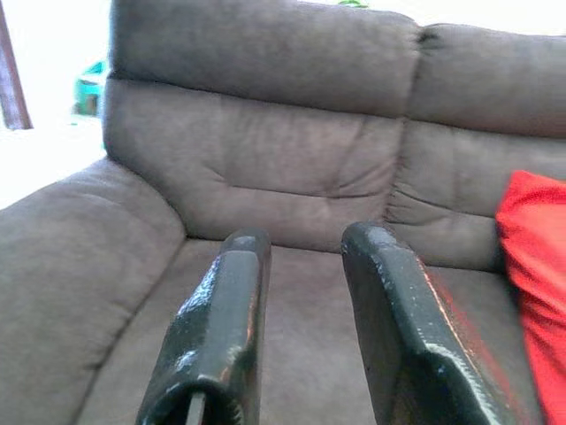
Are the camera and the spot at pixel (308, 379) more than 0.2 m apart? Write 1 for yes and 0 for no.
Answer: 1
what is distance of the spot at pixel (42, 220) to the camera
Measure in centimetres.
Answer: Close to 55.7 cm.
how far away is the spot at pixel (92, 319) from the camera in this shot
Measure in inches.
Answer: Its depth is about 18.8 in.
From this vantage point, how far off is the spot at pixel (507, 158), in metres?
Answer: Estimated at 0.784 m.
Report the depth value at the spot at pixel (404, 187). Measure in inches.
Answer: Looks like 31.8 in.
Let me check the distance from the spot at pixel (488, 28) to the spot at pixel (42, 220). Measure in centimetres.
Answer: Straight line: 91.7 cm.
